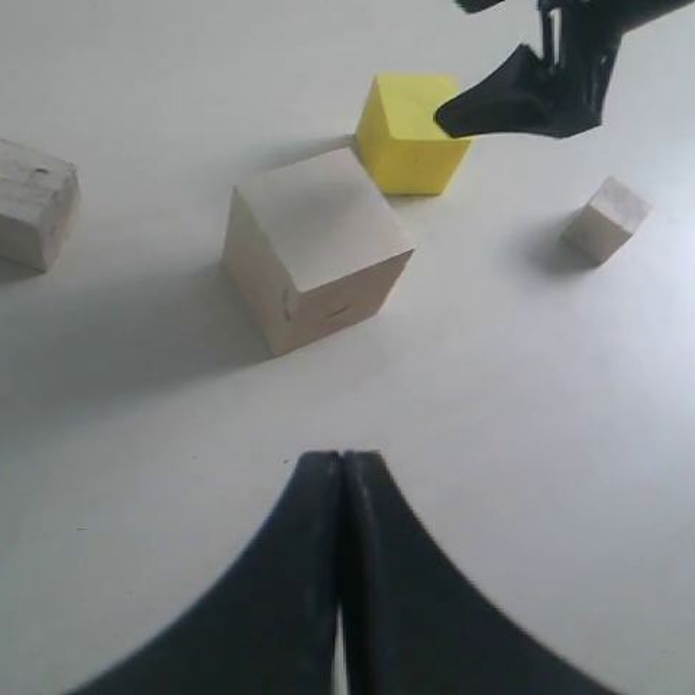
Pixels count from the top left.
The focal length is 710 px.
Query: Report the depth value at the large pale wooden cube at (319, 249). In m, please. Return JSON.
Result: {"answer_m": 0.393}
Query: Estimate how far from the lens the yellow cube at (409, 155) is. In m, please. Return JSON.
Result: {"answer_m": 0.490}
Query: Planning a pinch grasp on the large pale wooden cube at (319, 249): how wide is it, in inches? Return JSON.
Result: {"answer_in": 4.3}
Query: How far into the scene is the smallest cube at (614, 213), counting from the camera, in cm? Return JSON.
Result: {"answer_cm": 51.2}
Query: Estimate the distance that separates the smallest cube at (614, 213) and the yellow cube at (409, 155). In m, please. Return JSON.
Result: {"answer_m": 0.155}
